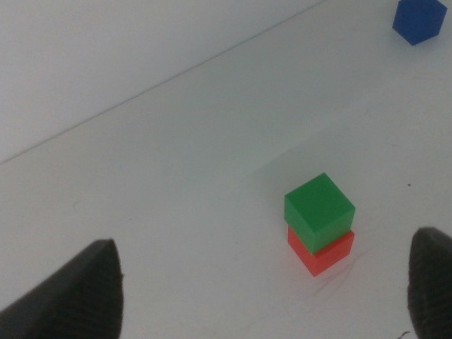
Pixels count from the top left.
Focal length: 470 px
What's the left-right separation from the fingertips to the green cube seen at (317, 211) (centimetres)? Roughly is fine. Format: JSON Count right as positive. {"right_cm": 6}
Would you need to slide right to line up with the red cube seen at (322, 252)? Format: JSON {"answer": true}
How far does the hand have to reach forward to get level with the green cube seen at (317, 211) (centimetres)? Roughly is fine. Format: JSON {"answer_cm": 30}
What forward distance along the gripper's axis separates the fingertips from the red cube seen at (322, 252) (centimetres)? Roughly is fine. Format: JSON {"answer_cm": 31}
